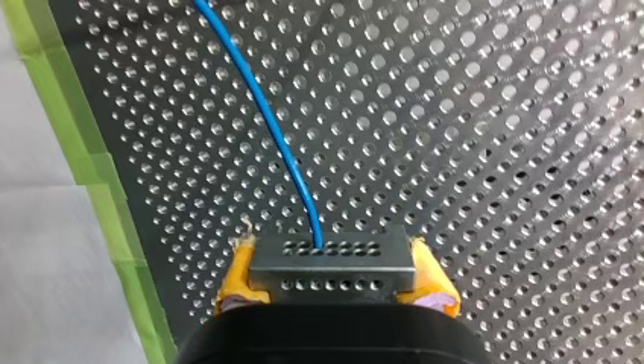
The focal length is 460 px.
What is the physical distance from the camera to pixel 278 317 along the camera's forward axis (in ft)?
0.266

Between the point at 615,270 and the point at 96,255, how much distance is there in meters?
0.457

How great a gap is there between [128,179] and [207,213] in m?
0.081

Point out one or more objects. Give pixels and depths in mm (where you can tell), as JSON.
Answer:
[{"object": "dark grey connector", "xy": [331, 257], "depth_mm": 113}, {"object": "blue cable", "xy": [266, 114]}]

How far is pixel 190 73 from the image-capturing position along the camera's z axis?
1.185 feet

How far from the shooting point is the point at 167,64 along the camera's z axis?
0.364 m

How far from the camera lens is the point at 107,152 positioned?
411mm

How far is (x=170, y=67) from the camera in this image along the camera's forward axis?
364 millimetres

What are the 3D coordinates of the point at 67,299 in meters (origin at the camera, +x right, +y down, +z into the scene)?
(-0.281, 0.115, 0.504)

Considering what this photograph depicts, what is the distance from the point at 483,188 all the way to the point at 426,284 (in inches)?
9.28

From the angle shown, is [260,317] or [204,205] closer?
[260,317]

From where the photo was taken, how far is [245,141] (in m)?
0.369

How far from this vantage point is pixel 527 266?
0.340 metres

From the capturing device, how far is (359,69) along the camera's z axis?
1.062 feet

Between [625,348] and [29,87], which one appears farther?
[29,87]

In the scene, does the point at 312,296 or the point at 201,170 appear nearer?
the point at 312,296

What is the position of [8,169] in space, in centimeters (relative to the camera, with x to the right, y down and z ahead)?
(-31.2, -2.5, 45.4)

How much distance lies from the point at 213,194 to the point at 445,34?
0.741 feet
